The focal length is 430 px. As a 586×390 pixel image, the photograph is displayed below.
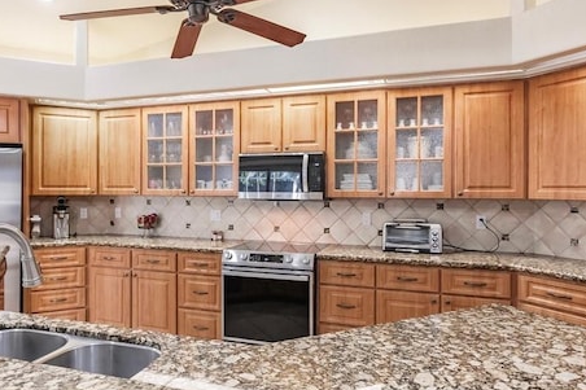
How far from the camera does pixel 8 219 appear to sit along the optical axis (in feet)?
12.2

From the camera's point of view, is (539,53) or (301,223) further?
(301,223)

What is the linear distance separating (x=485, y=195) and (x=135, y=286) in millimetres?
3098

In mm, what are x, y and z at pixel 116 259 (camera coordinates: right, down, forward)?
(-1682, 615, 3925)

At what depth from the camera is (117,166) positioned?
425 centimetres

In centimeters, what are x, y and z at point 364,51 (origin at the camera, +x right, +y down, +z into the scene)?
(55, -112, 337)

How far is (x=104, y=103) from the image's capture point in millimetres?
4125

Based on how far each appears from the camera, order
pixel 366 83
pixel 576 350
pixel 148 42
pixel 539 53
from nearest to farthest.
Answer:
pixel 576 350, pixel 539 53, pixel 366 83, pixel 148 42

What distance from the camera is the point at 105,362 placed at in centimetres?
139

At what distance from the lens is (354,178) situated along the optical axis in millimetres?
3691

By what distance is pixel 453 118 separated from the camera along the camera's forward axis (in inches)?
136

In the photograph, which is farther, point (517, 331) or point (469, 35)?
point (469, 35)

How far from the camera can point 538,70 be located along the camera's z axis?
3124mm

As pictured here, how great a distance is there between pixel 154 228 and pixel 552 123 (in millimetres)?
3685

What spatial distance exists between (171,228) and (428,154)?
2.66m

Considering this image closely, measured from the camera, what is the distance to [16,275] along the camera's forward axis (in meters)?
3.65

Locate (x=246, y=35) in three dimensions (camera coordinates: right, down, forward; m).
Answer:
(-0.47, -1.60, 4.26)

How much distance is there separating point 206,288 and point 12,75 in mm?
2601

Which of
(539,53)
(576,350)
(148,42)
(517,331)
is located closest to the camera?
(576,350)

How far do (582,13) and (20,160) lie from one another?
4.47 metres

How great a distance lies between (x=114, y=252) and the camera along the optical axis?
3.94m

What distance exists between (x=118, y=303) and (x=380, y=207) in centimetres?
259

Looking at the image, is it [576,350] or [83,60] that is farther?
[83,60]
